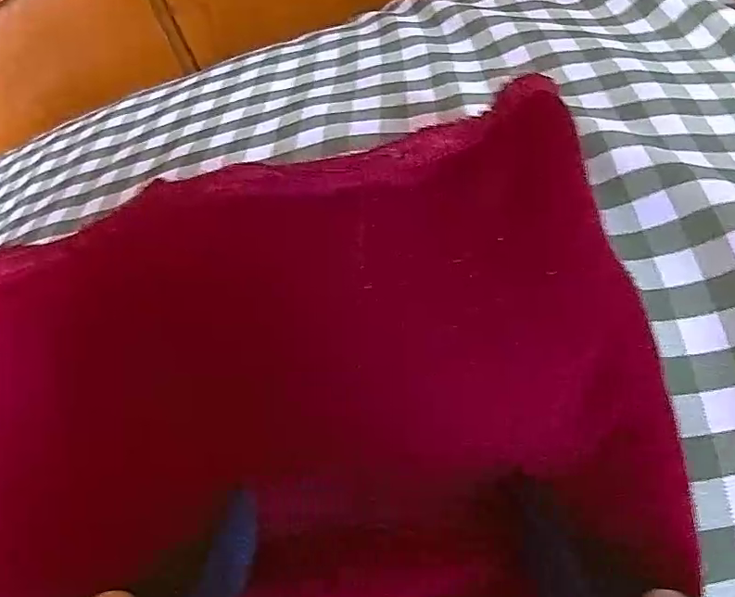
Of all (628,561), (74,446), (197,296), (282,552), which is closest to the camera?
(628,561)

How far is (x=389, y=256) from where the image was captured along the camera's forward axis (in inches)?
6.69

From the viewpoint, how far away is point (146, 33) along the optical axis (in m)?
0.462

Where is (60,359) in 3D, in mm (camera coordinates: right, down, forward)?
(-113, 20, 189)

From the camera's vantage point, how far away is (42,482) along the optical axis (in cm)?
15.3

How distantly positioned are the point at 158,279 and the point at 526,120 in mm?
140

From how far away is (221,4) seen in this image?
17.64 inches

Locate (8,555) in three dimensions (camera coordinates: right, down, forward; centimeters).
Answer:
(-11.3, 7.6, 13.9)

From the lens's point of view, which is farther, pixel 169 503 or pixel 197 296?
pixel 197 296

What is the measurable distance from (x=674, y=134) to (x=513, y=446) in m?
0.178

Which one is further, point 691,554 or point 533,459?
point 533,459

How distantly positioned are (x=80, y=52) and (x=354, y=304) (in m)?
0.476

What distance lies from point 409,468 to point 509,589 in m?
0.036

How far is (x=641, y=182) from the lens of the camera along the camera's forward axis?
0.666ft

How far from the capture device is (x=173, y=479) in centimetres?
14.2

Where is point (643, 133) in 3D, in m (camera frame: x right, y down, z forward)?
(0.121, -0.076, 0.227)

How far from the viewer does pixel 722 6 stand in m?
0.253

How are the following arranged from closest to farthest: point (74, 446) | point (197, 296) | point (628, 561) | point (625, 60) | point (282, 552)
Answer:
point (628, 561) → point (282, 552) → point (74, 446) → point (197, 296) → point (625, 60)

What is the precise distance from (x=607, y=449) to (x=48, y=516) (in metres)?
0.156

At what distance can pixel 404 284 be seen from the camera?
6.35 inches

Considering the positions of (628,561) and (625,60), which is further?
(625,60)

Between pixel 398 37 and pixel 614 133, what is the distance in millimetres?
179

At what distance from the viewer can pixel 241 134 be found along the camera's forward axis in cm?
31.4
